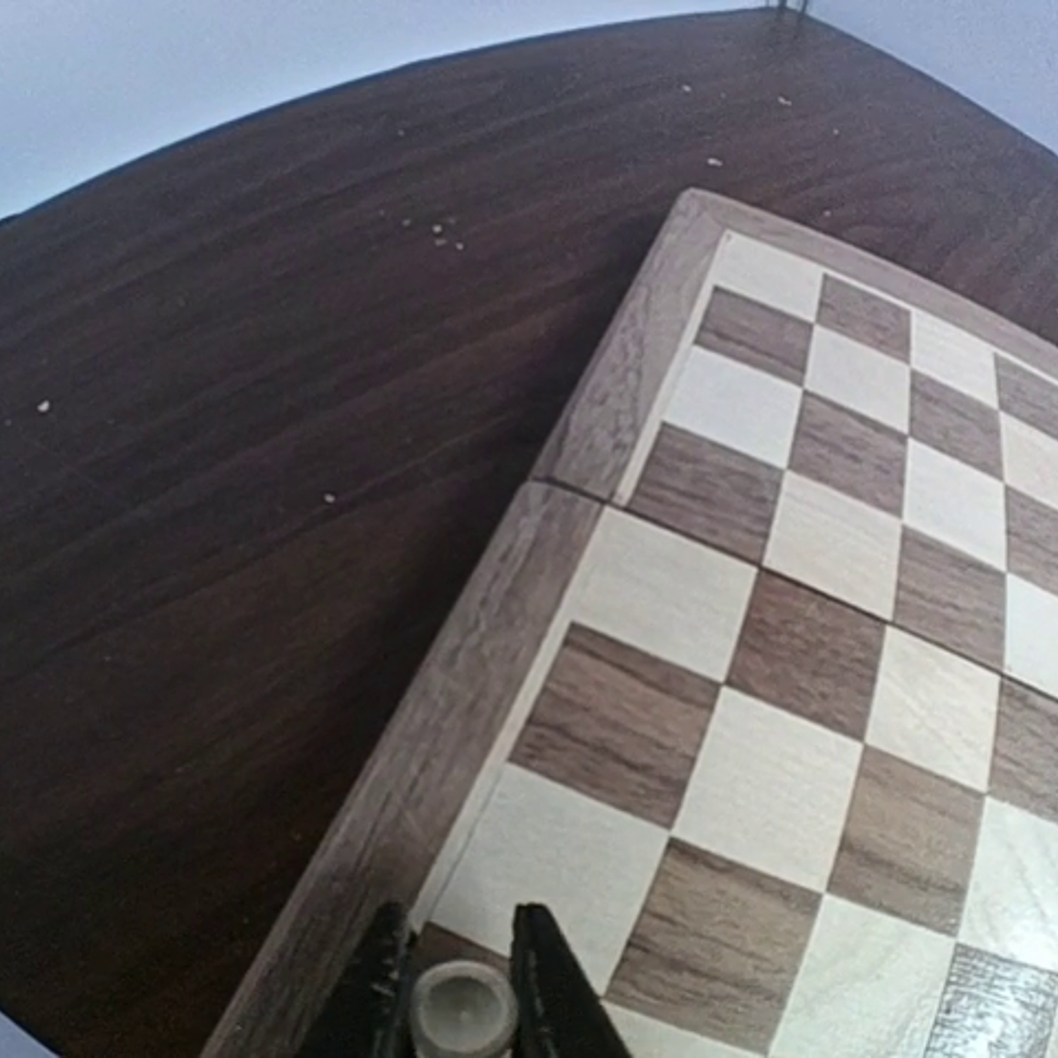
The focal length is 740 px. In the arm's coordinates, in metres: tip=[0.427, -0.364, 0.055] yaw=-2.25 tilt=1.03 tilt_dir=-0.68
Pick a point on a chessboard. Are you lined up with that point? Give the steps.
Chessboard: pixel (774, 699)
Going straight down, the gripper lands at: (466, 943)
Offset right in the image ≈ 0.057 m
Offset up in the image ≈ 0.041 m
Image right, in the arm's axes = (cos(yaw), sin(yaw)) = (cos(-2.25), sin(-2.25)) = (-0.628, -0.778)
Image up, in the arm's axes = (-sin(yaw), cos(yaw)) = (0.778, -0.628)
Move = offset right · image right + offset up · image up = 0.057 · (-0.628, -0.778) + 0.041 · (0.778, -0.628) = (-0.004, -0.070) m
Target = tip + move = (0.427, -0.364) + (-0.004, -0.070) = (0.423, -0.434) m
Length of the move = √((-0.004)² + (-0.070)²) = 0.070 m
Lined up (within 0.02 m)? 0.070 ≥ 0.02, so no
